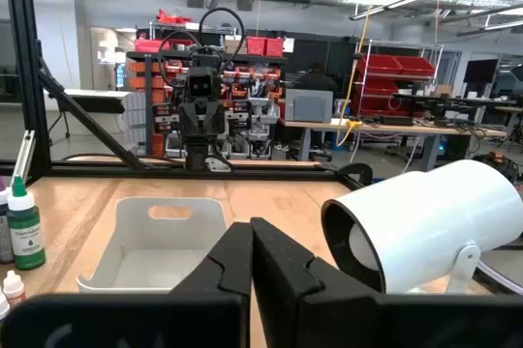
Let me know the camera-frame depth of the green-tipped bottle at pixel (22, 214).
14.6 inches
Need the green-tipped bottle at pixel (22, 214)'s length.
4.6 inches
